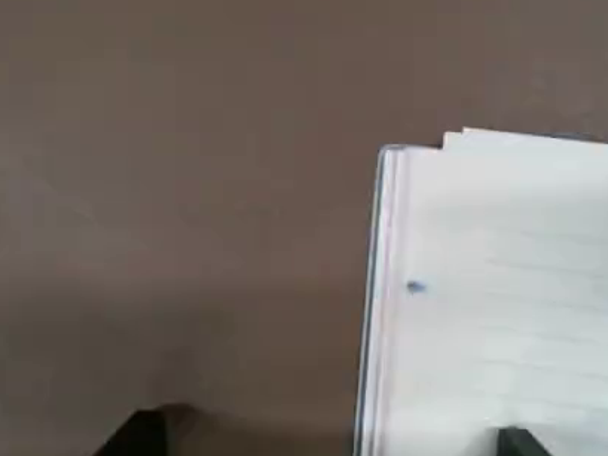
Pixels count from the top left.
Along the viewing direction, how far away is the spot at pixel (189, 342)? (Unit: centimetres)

15.5 cm.

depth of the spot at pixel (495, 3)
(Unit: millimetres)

141 mm.

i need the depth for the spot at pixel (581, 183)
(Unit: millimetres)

130 mm.

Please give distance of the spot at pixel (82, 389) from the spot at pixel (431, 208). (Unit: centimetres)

10.5 cm.

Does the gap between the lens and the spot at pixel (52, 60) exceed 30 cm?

No.

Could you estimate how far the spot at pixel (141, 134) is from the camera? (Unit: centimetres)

15.8 cm.

